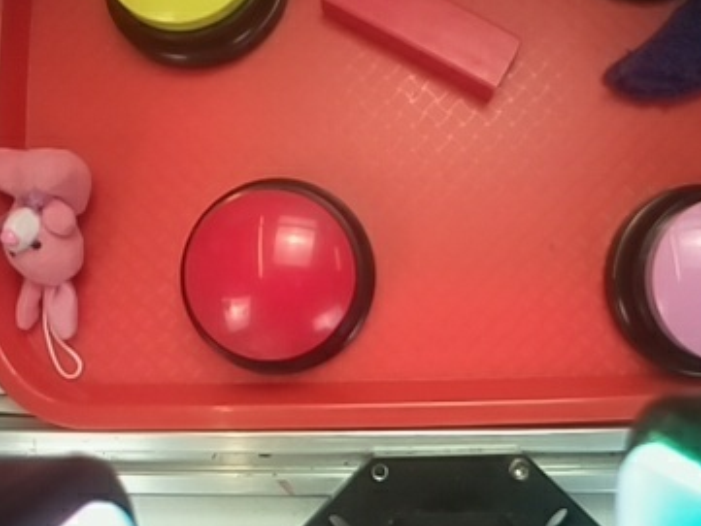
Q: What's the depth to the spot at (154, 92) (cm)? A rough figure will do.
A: 33 cm or so.
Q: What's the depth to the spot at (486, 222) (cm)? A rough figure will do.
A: 32 cm or so.
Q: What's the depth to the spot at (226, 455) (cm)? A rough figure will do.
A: 32 cm or so.
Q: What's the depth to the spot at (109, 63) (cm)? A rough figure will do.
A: 34 cm or so.
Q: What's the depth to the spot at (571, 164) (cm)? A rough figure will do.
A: 32 cm or so.
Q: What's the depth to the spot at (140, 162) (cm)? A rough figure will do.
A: 33 cm or so.
